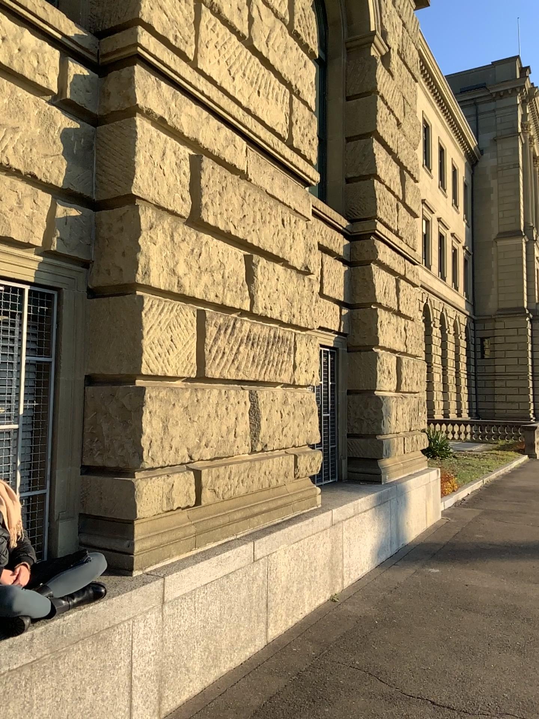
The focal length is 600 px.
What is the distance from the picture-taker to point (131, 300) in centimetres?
337

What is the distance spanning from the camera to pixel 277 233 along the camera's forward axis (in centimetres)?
490

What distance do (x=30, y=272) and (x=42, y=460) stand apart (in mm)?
1009

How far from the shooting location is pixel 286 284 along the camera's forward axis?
16.3ft

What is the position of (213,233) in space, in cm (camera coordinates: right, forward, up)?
(-37, 398, 79)

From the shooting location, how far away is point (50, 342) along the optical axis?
3.28 m

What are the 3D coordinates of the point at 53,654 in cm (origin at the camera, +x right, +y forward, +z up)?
(-90, 249, -126)

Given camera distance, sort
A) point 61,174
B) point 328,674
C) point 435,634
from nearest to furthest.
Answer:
point 61,174, point 328,674, point 435,634

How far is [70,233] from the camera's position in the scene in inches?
130

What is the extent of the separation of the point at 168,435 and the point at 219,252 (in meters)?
1.33

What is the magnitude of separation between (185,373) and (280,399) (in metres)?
1.27

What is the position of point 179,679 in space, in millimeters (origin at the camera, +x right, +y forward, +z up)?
(-480, 3230, -1776)

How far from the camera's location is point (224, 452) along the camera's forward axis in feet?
12.9

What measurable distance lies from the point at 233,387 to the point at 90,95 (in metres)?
2.00

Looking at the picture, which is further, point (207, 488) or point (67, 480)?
point (207, 488)

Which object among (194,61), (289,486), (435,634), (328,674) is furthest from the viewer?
(289,486)

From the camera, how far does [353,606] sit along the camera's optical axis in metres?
4.76

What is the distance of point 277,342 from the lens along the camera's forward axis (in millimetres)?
4715

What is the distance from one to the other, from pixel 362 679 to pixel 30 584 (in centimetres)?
209

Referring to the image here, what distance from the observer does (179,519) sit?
11.5ft

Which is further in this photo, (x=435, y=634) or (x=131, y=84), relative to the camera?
(x=435, y=634)

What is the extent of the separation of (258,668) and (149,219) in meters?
2.78

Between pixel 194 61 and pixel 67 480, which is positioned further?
pixel 194 61
